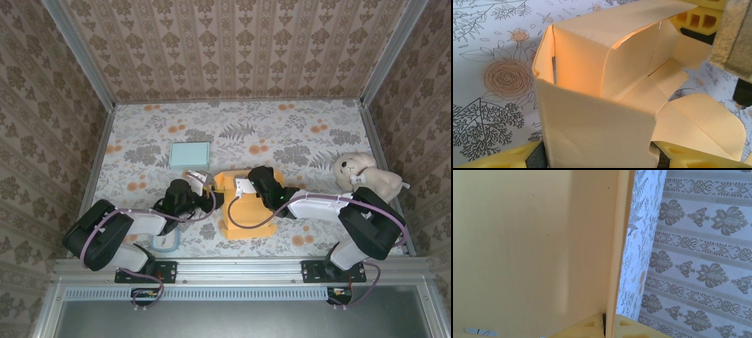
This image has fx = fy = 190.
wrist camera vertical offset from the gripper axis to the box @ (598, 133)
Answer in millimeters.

Target offset 23 mm up.

